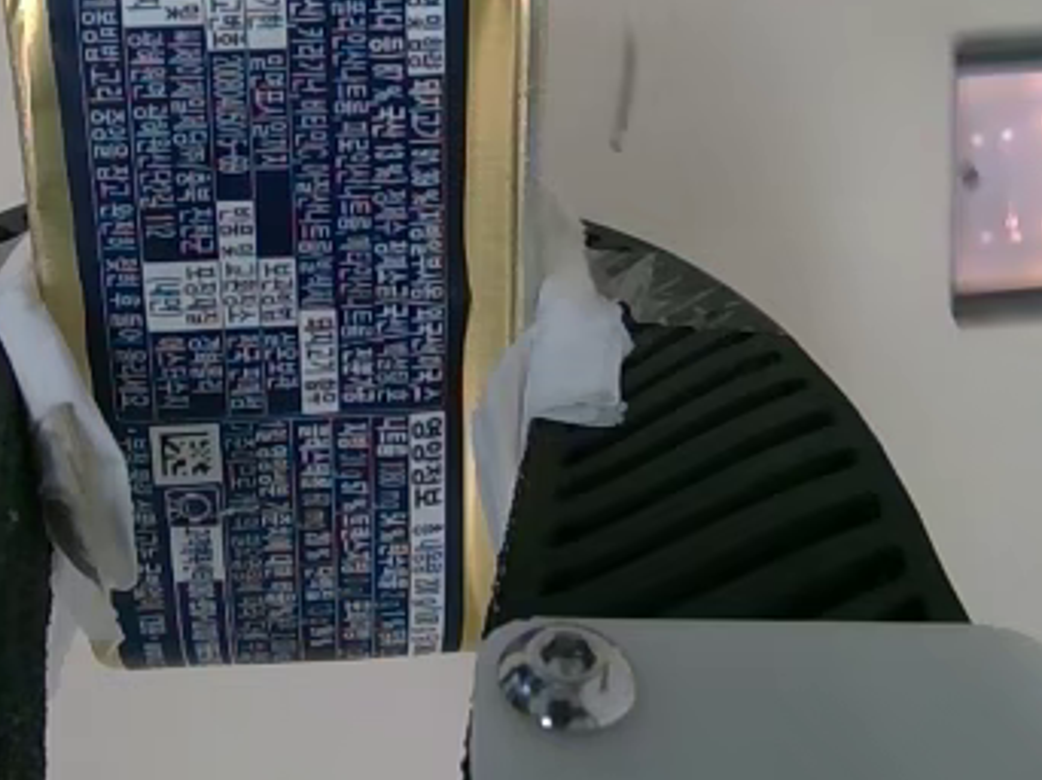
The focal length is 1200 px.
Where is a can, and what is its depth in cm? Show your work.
Location: (278, 44)
Opposite edges: (36, 273), (522, 230)
Apparent span = √((522 - 36)² + (273 - 230)²) = 488 px
Real span ≈ 4.3 cm
Distance from the camera = focal length · real span / apparent span = 1200 · 4.3 / 488 = 10.6 cm
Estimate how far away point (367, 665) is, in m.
0.25
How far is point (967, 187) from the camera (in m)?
0.24
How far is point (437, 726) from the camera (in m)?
0.25
